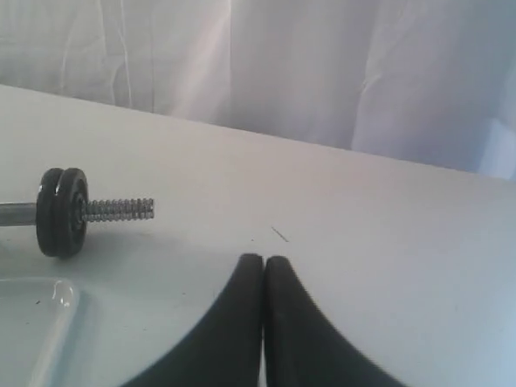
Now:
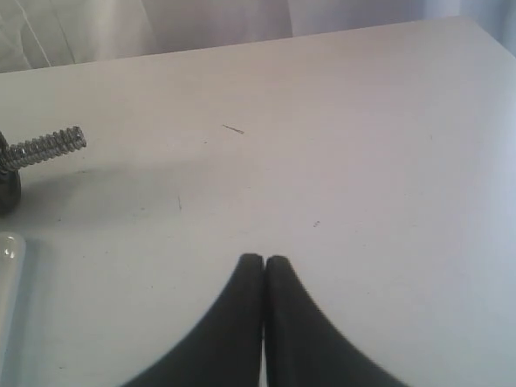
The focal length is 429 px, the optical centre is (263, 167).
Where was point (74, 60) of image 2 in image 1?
[154, 105]
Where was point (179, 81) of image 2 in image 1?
[242, 164]
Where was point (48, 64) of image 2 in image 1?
[130, 102]
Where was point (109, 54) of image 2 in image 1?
[186, 110]
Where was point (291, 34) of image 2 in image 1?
[350, 146]
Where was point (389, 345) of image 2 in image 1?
out of view
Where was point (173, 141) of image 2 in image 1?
[225, 229]
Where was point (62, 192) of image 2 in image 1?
[119, 249]
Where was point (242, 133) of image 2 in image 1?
[288, 242]
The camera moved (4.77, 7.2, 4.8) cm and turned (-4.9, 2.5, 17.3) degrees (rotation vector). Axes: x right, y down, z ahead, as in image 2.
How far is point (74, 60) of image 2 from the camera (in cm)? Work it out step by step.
Same point in image 1: (154, 105)
Lens distortion: small
Without the rotation = (154, 105) rotated by (4.9, -2.5, -17.3) degrees = (113, 106)
Parallax in y = 106 − 60 = 46 px
Pixels from centre = 106 − 167 = -61 px
Depth = (focal length × move down − pixels from centre × move ahead) / parallax = (429 × 7.2 − (-61) × 4.8) / 46 = (3088.8 − (-292.8)) / 46 = 3381.6 / 46 = 73.5 cm
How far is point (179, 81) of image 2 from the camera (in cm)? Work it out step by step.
Same point in image 1: (242, 164)
Lens distortion: small
Without the rotation = (242, 164) rotated by (4.9, -2.5, -17.3) degrees = (218, 137)
Parallax in y = 137 − 81 = 56 px
Pixels from centre = 137 − 167 = -30 px
Depth = (focal length × move down − pixels from centre × move ahead) / parallax = (429 × 7.2 − (-30) × 4.8) / 56 = (3088.8 − (-144)) / 56 = 3232.8 / 56 = 57.7 cm
